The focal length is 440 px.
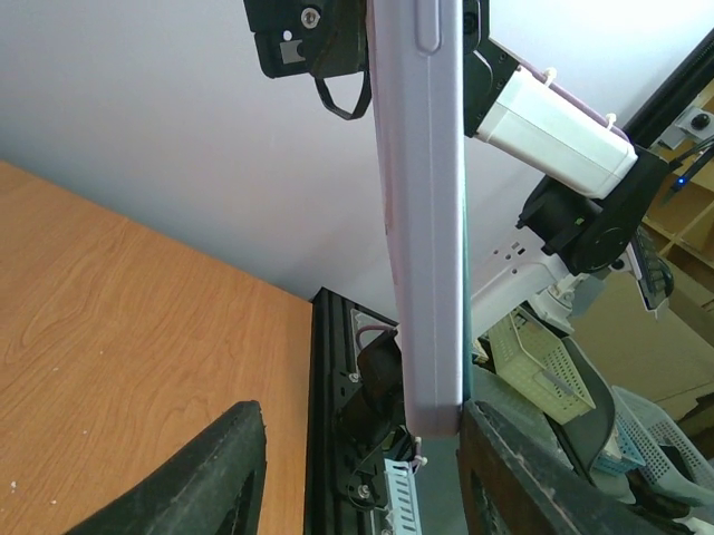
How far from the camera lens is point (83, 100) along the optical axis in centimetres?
63.8

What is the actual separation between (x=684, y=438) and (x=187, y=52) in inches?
66.96

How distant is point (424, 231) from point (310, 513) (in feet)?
1.533

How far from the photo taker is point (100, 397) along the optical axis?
0.428 meters

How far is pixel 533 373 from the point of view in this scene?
901 millimetres

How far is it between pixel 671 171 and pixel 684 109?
407mm

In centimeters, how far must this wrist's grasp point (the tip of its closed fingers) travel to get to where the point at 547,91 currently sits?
30.4

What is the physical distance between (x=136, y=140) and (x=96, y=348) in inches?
13.95

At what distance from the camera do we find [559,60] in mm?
637

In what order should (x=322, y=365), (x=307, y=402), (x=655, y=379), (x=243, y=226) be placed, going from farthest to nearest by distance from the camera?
(x=655, y=379), (x=243, y=226), (x=322, y=365), (x=307, y=402)

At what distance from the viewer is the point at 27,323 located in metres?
0.445

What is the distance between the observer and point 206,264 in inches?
27.40

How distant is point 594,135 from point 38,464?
1.720 ft

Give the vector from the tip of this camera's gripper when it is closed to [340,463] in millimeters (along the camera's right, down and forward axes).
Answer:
(-16, 195, 419)

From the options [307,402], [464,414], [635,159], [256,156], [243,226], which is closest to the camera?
[464,414]

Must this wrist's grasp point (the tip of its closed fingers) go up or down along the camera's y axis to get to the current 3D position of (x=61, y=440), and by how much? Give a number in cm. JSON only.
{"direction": "down", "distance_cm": 11.6}

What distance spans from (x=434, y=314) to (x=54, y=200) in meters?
0.699

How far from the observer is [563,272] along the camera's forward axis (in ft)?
1.428

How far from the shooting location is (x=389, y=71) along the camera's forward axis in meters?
0.068

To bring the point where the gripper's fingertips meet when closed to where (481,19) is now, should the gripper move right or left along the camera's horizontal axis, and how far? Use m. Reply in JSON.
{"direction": "right", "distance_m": 0.055}

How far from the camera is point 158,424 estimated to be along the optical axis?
43.9 centimetres

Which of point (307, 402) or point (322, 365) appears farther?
point (322, 365)

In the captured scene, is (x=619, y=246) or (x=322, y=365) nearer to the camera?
(x=619, y=246)

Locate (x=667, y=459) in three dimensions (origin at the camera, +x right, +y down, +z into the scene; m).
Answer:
(0.861, 0.524, 1.182)

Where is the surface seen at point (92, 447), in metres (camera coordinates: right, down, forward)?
(-0.234, 0.160, 0.386)

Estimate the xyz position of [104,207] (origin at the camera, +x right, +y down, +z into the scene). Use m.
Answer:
(-0.382, -0.094, 0.664)

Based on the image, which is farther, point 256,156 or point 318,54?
point 256,156
